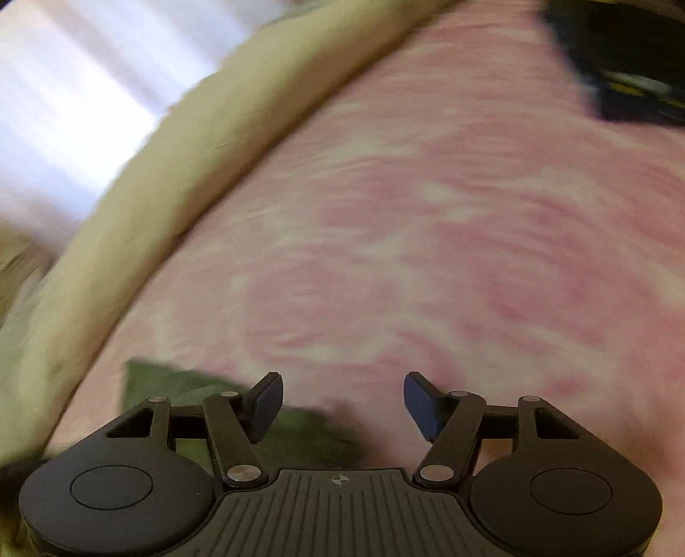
Euclidean the surface at <147, 108>–the surface at <378, 332> (cm) = 150
distance from camera to the surface at <378, 332> (cm) = 19
farther from lens, the surface at <195, 70> or the surface at <377, 351> = surface at <195, 70>
the surface at <477, 176> depth (from camera) (cm) = 21
closer one (the surface at <615, 299>, the surface at <74, 176>) = surface at <615, 299>
measured depth of the surface at <147, 108> (cm) = 112
